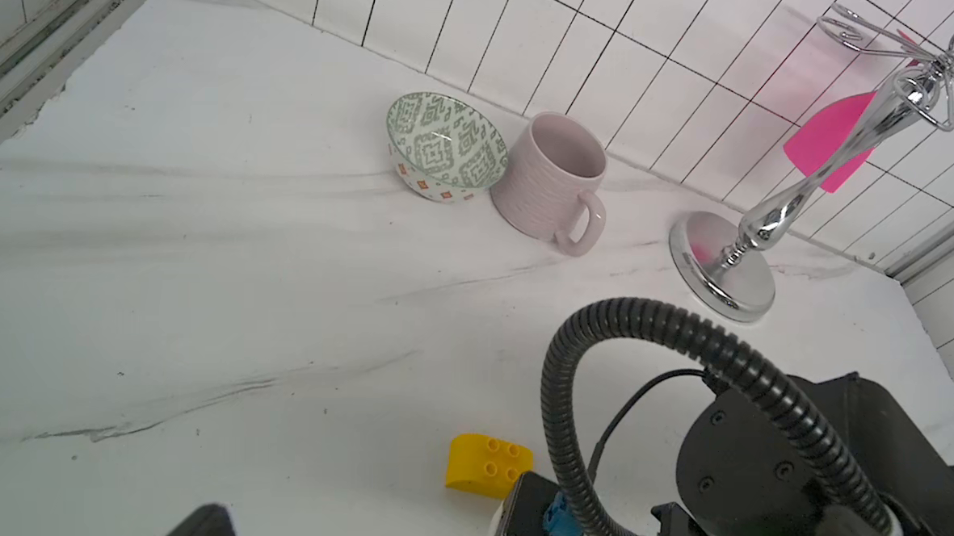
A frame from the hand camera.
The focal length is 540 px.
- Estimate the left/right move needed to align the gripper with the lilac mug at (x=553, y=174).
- 0.9 inches to the right
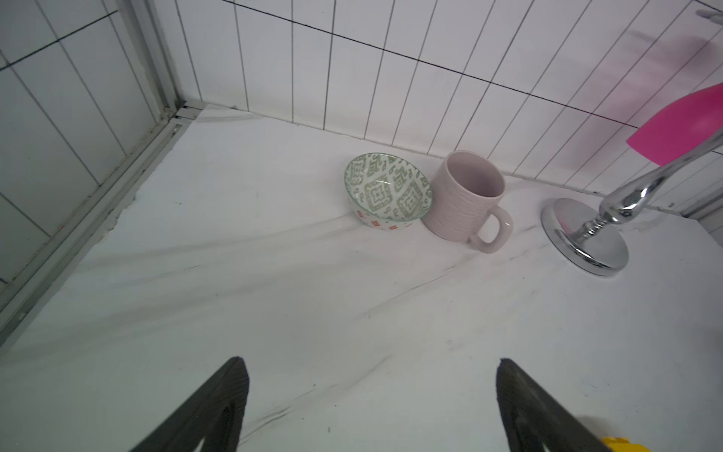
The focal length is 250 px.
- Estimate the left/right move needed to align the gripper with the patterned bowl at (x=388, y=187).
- 0.8 inches to the right
